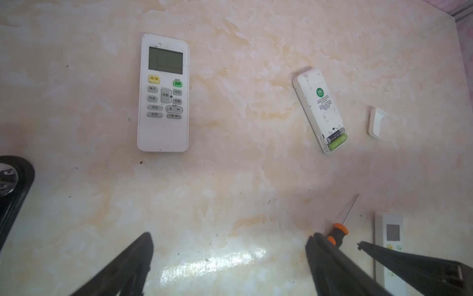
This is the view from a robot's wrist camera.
[request] jaws left of the remote? Return JSON.
[reply] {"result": true}
[request] Along the image's horizontal axis, which side of the batteries do the jaws fall on? Return JSON.
[reply] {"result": "left"}
[request] Quick check: if the gripper pushes 10 cm straight ahead, do the fingertips go beyond the remote? Return JSON.
[reply] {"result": false}
[request] In the image, which vertical direction moves the gripper away from the remote? Return JSON.
[reply] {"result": "down"}
